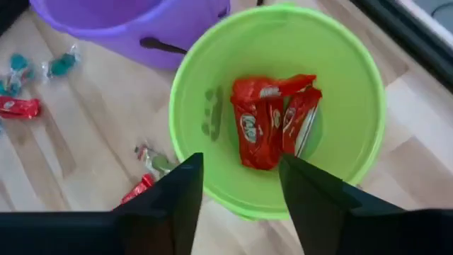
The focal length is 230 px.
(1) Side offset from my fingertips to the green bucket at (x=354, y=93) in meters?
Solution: right by 0.086
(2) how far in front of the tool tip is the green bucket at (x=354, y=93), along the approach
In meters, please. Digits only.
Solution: 0.074
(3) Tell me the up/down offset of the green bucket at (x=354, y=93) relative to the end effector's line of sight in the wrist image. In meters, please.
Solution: up by 0.019
